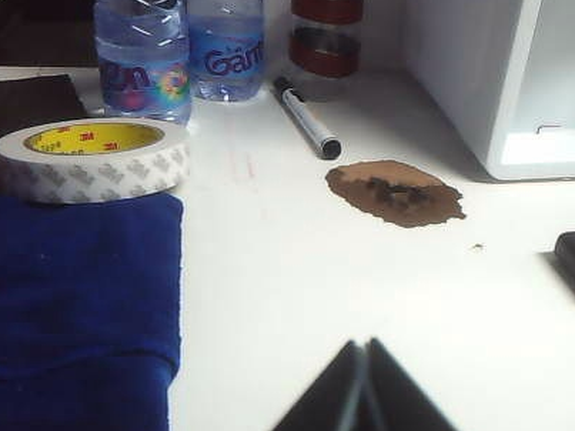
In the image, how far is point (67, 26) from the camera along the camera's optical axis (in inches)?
124.22

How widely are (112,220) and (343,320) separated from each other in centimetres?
14.4

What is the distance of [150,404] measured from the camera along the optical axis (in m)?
0.287

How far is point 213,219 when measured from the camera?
0.413 m

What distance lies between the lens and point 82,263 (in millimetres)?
352

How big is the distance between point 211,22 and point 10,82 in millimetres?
163

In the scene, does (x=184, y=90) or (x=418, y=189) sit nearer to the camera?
(x=418, y=189)

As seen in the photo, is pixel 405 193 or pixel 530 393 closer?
pixel 530 393

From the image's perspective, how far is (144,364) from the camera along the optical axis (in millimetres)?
301

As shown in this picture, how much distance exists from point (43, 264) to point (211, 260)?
8.6 cm

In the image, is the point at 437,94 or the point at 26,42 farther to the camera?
the point at 26,42

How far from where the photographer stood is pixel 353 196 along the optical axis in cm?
44.1

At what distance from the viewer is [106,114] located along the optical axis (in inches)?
20.22

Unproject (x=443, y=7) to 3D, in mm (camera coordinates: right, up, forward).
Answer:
(130, 175, 531)

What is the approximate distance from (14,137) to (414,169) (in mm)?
268

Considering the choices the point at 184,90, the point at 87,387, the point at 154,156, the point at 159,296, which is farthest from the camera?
the point at 184,90

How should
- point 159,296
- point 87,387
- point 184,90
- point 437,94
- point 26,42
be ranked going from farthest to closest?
1. point 26,42
2. point 437,94
3. point 184,90
4. point 159,296
5. point 87,387

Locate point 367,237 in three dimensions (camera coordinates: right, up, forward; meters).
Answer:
(0.050, -0.014, 0.400)

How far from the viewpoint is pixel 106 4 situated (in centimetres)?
46.0

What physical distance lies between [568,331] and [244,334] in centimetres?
17.0

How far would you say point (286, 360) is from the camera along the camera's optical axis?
319mm

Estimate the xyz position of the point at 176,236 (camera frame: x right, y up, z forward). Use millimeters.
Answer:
(-62, -12, 375)

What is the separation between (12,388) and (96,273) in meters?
0.073
